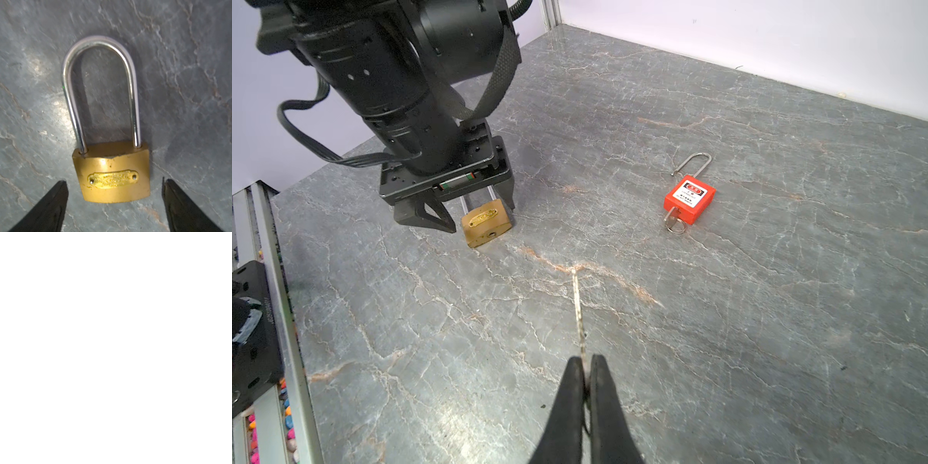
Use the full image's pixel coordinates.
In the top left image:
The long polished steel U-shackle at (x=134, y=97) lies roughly 6.3 cm from the fingertips.
